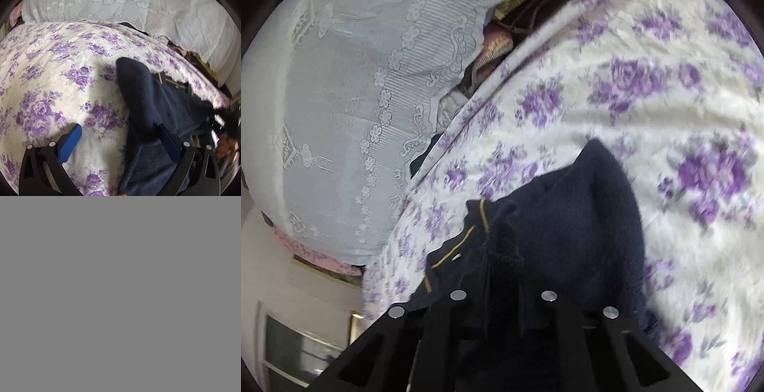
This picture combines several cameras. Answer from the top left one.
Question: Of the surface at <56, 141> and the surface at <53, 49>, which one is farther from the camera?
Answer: surface at <53, 49>

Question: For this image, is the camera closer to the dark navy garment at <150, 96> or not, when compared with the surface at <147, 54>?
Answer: yes

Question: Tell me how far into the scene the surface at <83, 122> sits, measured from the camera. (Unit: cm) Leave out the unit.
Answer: 10.7

